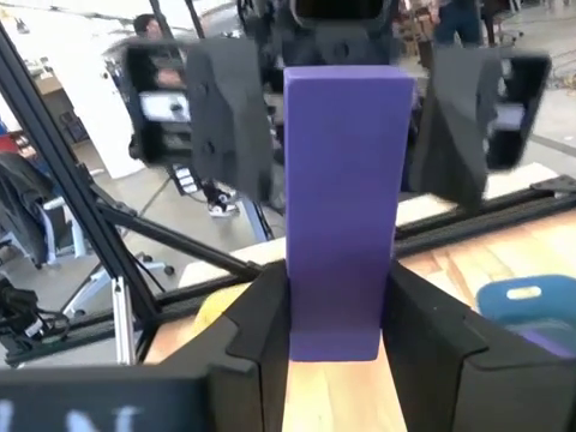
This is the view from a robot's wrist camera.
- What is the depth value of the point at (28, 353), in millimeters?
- 688 mm
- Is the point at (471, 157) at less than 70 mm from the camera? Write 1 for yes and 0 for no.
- 0
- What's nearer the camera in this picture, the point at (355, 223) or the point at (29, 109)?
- the point at (355, 223)
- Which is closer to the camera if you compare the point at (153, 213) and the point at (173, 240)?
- the point at (173, 240)
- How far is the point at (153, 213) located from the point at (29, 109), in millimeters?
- 3354 mm
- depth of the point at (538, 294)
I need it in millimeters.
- 404 mm
